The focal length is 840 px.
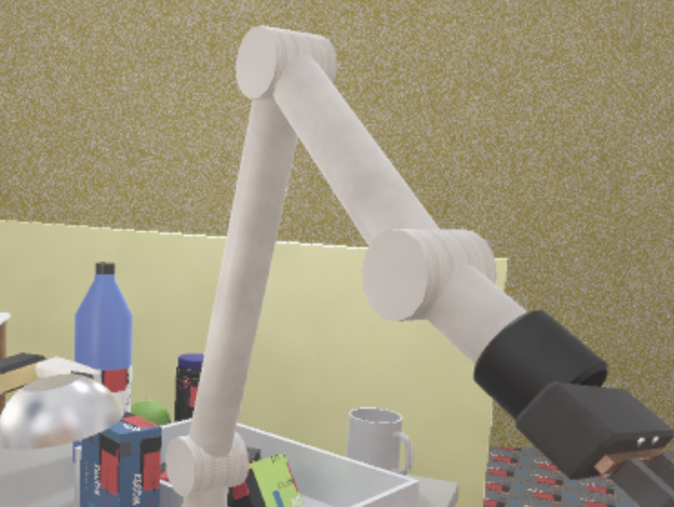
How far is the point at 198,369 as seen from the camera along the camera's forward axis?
1.328 meters

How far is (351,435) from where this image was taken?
126.0 cm

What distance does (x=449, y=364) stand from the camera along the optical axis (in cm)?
160.4

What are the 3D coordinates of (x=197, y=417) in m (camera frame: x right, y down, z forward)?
(-0.136, 0.160, 0.796)

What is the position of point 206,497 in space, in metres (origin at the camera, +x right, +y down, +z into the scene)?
(-0.129, 0.242, 0.806)

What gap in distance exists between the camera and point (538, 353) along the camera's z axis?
0.485m

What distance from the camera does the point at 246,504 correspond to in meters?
1.048

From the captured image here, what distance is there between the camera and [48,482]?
1.146 metres

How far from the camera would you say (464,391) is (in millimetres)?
1599

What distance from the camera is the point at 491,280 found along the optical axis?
554mm

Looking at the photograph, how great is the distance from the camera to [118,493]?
3.004 feet
